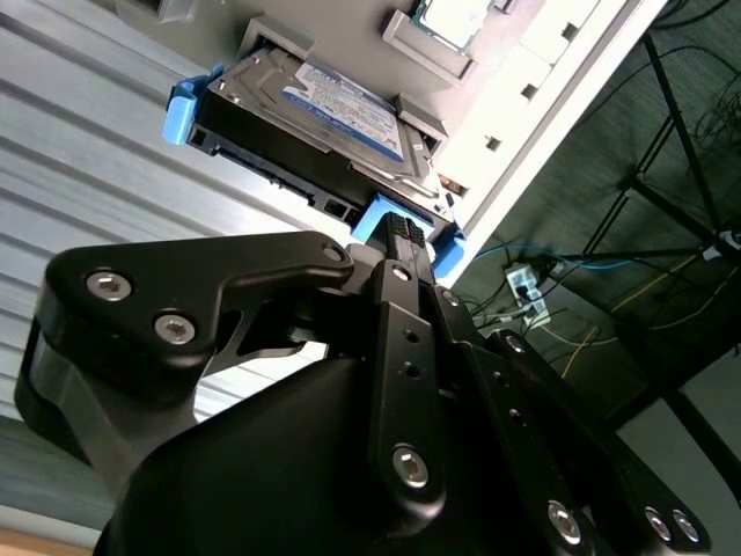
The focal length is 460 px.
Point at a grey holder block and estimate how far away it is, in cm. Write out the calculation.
Position in the image: (448, 64)
Edges: (388, 23), (466, 75)
Apparent span = √((466 - 388)² + (75 - 23)²) = 94 px
Physical span ≈ 5.6 cm
Depth = focal length · physical span / apparent span = 460 · 5.6 / 94 = 27.4 cm
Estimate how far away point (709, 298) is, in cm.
135.3
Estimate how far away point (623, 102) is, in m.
1.088
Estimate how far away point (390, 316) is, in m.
0.098
